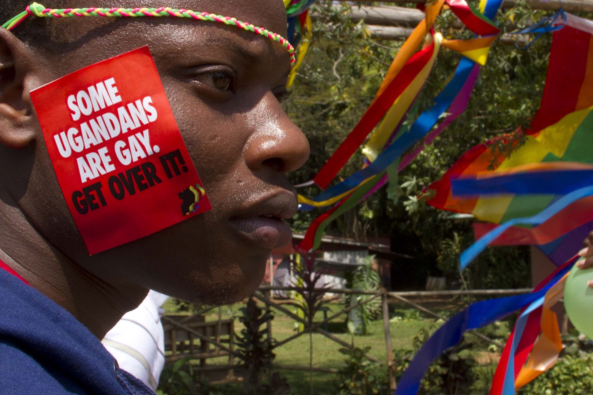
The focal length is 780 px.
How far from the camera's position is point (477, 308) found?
289 cm

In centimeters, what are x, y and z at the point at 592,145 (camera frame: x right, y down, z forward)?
(138, -24, 359)

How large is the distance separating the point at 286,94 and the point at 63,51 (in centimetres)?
31

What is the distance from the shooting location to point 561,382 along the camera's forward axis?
358 inches

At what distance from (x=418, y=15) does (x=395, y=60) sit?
3.33ft

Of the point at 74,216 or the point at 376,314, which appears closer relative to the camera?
the point at 74,216

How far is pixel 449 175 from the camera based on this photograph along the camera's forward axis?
3.51 meters

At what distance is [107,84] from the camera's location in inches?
34.4

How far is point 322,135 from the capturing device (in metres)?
15.5

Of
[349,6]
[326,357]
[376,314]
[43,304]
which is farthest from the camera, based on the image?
[376,314]

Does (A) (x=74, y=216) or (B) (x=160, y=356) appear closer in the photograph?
(A) (x=74, y=216)

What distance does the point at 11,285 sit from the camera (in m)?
0.74

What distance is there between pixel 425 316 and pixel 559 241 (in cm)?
1427

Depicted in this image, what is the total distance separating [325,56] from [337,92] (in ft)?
2.42

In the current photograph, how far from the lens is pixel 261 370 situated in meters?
10.2

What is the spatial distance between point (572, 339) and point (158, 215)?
969 centimetres

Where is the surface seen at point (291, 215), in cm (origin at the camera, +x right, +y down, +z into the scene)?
(-1, 2, 101)

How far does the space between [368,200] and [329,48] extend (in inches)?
481

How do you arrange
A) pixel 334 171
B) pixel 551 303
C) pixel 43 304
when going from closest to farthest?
pixel 43 304, pixel 551 303, pixel 334 171

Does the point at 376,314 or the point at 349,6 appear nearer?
the point at 349,6

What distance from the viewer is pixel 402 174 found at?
37.5 feet

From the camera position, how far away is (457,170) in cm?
355

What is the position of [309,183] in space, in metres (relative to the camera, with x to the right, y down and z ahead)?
(0.06, -0.07, 3.57)
